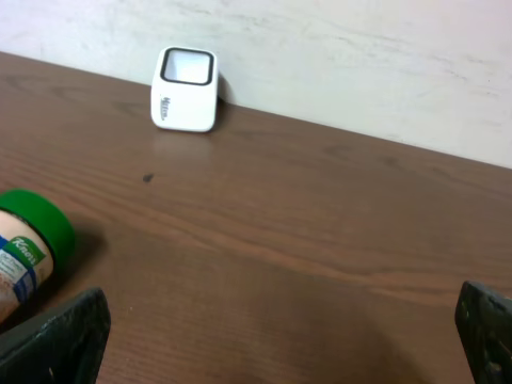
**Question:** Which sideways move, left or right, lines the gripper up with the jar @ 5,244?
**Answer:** left

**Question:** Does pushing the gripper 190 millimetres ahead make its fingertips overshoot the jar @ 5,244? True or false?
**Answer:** true

